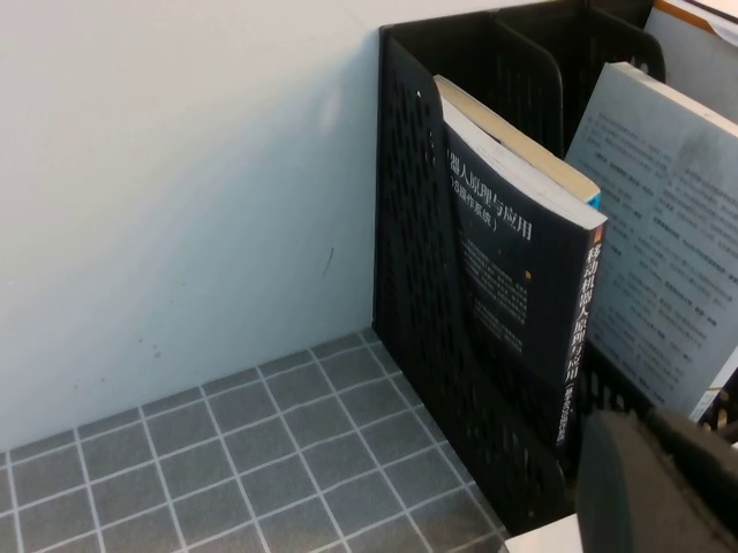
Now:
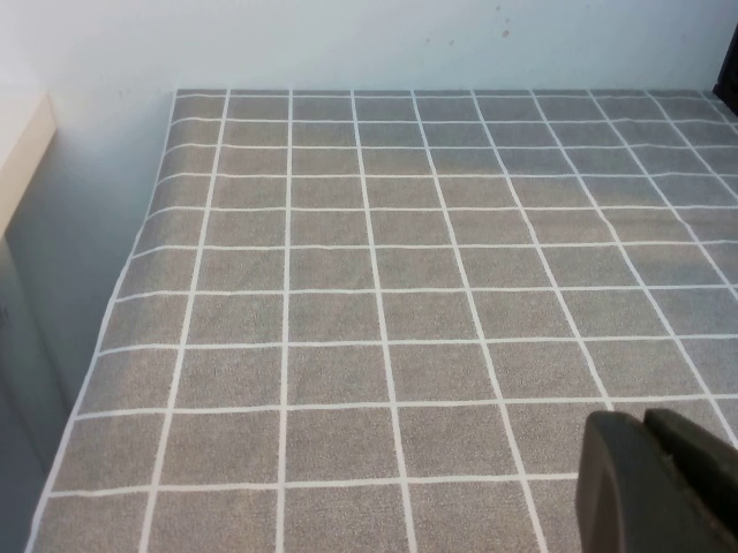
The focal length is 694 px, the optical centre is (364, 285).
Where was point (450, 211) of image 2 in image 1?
out of view
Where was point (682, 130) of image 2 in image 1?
[347, 405]
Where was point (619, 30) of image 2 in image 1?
[269, 316]
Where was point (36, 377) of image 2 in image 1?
out of view
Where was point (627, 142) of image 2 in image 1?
[299, 444]
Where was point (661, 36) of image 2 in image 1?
[309, 307]
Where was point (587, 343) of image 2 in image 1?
out of view
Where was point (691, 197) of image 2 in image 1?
[360, 514]
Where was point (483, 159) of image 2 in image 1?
[159, 528]
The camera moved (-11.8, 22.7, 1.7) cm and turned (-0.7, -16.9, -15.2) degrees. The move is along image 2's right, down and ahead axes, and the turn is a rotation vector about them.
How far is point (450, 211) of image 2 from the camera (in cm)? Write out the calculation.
In image 1: out of view, so can't triangulate
Estimated depth ≈ 44.0 cm
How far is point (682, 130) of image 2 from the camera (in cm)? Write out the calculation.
In image 1: (347, 405)
Lens distortion: small
Without the rotation = (347, 405) rotated by (0.7, 16.9, 15.2) degrees = (522, 419)
Disparity in y = 419 - 130 = 289 px
Pixels from centre = 419 - 285 = 134 px
Depth = (focal length × move down - pixels from centre × move ahead) / disparity = (694 × 22.7 - 134 × 1.7) / 289 = (15753.8 - 227.8) / 289 = 15526 / 289 = 53.7 cm
